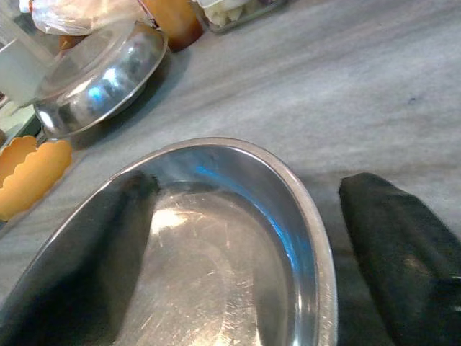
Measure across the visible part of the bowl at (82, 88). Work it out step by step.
Physical size: about 14.4 cm
Edge pixels: (39, 118), (162, 33)
Size in the image = sqrt((162 - 39)^2 + (118 - 33)^2) = 150 px
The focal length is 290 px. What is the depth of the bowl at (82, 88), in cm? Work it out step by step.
Depth = focal length * physical size / size in the image = 290 * 14.4 / 150 = 27.8 cm
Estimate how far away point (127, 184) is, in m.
0.087
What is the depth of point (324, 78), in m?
0.162
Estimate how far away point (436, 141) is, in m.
0.105
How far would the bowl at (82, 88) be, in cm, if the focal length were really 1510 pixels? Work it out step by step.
Depth = focal length * physical size / size in the image = 1510 * 14.4 / 150 = 145.0 cm
